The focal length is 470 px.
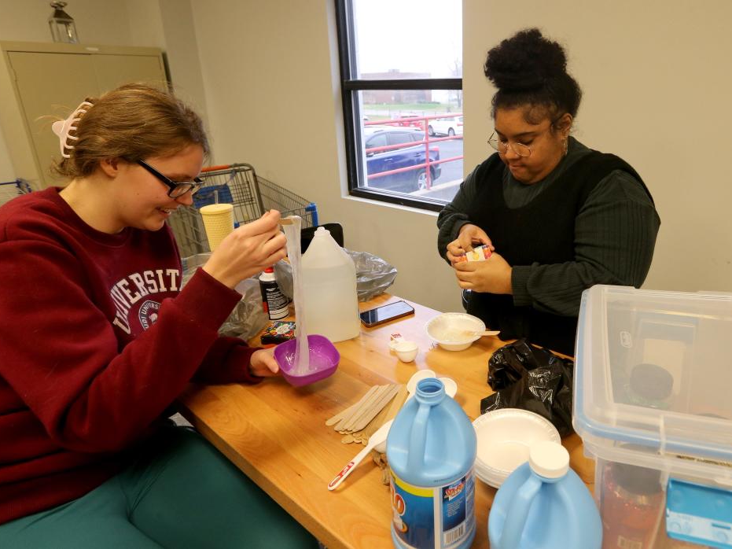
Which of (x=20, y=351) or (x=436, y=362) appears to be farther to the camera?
(x=436, y=362)

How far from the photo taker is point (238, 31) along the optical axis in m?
3.27

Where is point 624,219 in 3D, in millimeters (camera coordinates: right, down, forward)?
(659, -139, 1197)

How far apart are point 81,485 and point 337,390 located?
556 mm

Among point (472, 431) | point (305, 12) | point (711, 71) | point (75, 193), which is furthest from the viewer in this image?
point (305, 12)

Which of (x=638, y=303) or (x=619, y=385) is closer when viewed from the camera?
(x=619, y=385)

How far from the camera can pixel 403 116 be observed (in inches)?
112

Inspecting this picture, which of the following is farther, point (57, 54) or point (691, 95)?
point (57, 54)

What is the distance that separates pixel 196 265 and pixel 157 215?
67 centimetres

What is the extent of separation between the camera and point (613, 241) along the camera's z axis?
1.21m

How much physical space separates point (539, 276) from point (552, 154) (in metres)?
0.35

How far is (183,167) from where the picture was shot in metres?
1.04

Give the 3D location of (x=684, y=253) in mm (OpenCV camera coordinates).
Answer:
(1193, -78, 1760)

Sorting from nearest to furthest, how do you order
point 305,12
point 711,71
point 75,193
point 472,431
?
point 472,431
point 75,193
point 711,71
point 305,12

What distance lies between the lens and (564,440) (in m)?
0.83

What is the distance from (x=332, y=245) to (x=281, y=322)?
323 millimetres

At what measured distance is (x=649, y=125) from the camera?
5.65 feet

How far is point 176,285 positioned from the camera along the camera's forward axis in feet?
4.03

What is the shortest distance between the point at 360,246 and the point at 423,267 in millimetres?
552

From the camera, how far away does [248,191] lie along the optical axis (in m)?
3.35

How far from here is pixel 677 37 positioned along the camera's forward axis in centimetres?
159

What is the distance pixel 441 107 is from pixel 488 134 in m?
0.52

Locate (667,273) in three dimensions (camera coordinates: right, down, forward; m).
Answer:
(1.17, 0.00, 1.82)
